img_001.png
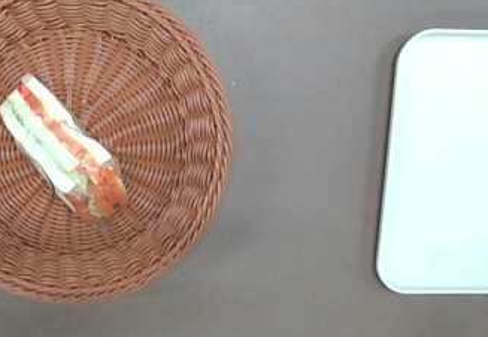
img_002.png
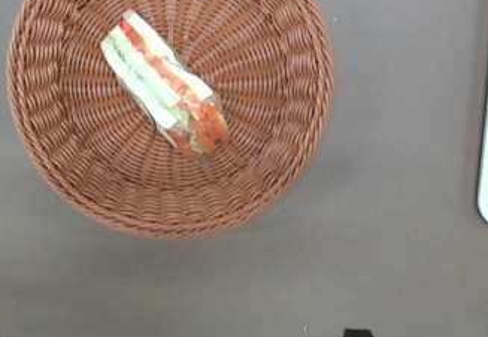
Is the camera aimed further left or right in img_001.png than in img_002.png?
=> right
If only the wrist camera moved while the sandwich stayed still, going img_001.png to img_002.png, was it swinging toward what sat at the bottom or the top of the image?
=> the bottom
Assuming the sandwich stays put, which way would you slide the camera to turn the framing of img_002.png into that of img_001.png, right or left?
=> right
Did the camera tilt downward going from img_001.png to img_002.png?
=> yes
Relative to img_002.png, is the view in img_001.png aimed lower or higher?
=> higher
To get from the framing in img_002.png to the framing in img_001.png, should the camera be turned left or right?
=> right
